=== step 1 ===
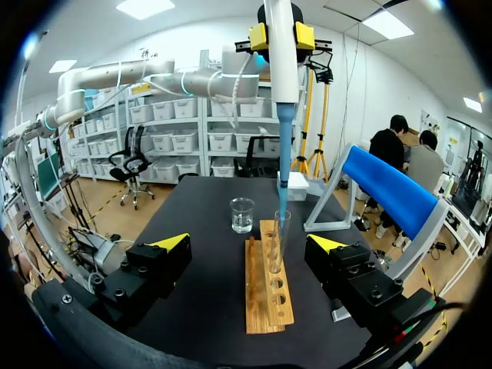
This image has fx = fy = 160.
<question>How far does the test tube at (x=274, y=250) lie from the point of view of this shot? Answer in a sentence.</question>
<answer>In camera coordinates, the test tube at (x=274, y=250) has a depth of 22.0 cm.</answer>
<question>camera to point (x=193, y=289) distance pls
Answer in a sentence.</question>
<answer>Point (x=193, y=289) appears at a camera distance of 27.0 cm.</answer>
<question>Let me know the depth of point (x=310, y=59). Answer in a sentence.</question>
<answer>The estimated depth of point (x=310, y=59) from the camera is 119.5 cm.</answer>
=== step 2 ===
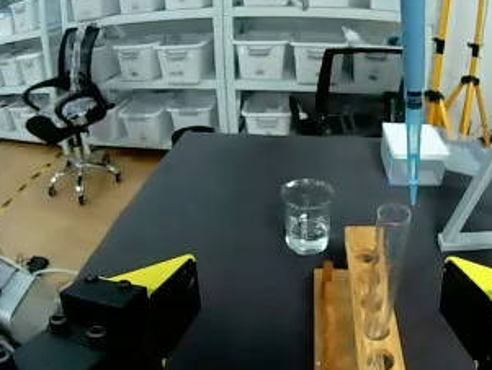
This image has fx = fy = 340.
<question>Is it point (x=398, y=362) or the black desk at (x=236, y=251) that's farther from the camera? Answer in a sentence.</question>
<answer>Between point (x=398, y=362) and the black desk at (x=236, y=251), the object deeper in the scene is the black desk at (x=236, y=251).</answer>
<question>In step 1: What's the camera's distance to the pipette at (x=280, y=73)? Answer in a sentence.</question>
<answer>The camera's distance to the pipette at (x=280, y=73) comes out to 11.1 cm.</answer>
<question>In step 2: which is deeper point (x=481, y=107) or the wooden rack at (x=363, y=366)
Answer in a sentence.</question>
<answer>For point (x=481, y=107) versus the wooden rack at (x=363, y=366), the deeper object is point (x=481, y=107).</answer>
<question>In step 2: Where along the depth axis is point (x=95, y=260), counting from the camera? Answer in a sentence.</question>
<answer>From where the picture was taken, point (x=95, y=260) is about 46.1 cm away.</answer>
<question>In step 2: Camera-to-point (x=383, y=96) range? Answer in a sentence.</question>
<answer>From the lens, point (x=383, y=96) is about 162.6 cm away.</answer>
